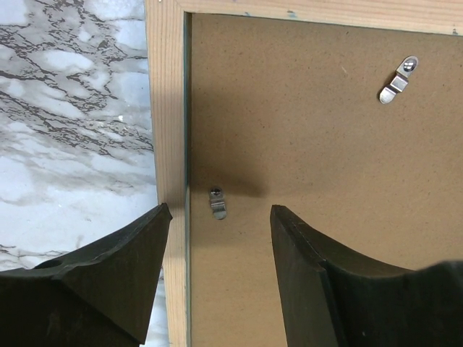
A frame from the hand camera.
Question: remaining fingertip advance to the brown backing sheet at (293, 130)? [mm]
Answer: ~32 mm

Question: What advance is still needed to bring the fingertips level with the small metal clip at (399, 82)? [mm]
Answer: ~41 mm

Question: How far left/right must the TCP travel to sit in line with the brown backing sheet? [mm]
Answer: 38 mm right

Question: lateral offset of the small metal clip at (399, 82) from the gripper fingers? [mm]
Answer: 87 mm right

